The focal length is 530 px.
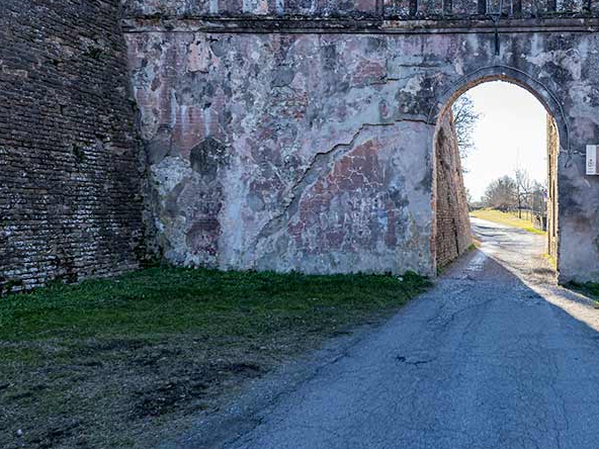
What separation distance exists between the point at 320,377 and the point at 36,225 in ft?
23.9

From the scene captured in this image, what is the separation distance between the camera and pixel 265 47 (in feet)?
41.2

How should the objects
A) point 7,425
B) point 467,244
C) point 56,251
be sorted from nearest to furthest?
point 7,425, point 56,251, point 467,244

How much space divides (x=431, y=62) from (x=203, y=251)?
6.84 m

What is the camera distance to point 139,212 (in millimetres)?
13254

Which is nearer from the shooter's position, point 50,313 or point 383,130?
point 50,313

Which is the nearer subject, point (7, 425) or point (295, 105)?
point (7, 425)

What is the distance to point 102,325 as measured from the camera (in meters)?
8.36

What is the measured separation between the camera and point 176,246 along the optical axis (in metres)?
13.3

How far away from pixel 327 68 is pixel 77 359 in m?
8.13

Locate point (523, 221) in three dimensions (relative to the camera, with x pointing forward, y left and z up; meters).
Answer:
(41.57, -18.45, 0.17)

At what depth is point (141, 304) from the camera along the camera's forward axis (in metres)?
9.83

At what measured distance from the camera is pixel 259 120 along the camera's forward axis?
12.6 meters

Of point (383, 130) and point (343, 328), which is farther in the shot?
point (383, 130)

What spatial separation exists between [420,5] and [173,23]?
5.80 metres

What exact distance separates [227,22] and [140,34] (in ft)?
7.04

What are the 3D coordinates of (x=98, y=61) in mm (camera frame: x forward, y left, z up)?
(12559, 4308, 3638)

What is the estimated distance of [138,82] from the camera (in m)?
13.3

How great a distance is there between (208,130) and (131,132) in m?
1.78

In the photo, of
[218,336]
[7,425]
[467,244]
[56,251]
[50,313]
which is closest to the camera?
[7,425]

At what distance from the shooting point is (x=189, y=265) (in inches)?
520

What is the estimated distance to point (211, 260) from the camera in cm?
1309

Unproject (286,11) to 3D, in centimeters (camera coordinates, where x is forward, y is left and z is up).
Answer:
(1236, 26, 496)
